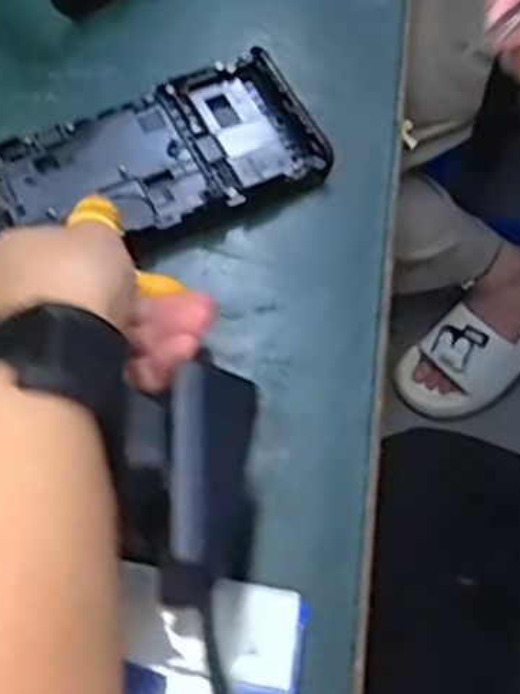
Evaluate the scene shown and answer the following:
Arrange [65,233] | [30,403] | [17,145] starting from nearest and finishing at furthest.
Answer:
[30,403]
[65,233]
[17,145]

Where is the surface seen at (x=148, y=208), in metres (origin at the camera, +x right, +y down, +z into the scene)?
(-0.048, -0.059, 0.360)

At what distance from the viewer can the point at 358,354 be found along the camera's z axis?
343 mm

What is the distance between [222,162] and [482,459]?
0.248 meters

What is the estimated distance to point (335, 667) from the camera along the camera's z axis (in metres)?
0.288

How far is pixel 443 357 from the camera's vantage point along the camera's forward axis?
108.5 centimetres

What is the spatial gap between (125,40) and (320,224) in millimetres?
142

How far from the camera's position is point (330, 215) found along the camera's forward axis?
0.373 meters

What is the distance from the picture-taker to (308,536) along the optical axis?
0.307m

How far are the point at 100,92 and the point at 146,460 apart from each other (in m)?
0.228

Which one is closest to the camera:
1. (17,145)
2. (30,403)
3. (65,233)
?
(30,403)

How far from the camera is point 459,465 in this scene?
493 millimetres

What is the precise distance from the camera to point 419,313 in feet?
3.518

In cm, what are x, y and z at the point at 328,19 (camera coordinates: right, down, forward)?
(3.3, -16.3, 42.8)

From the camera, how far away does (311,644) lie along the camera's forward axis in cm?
28.9

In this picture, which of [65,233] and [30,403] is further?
[65,233]

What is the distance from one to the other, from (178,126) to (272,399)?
5.32 inches

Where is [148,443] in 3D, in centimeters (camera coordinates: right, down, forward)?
(-3.2, 2.7, 23.9)

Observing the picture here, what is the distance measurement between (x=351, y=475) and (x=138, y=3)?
262mm

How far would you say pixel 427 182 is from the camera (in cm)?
95.5

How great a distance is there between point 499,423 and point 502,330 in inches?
5.75
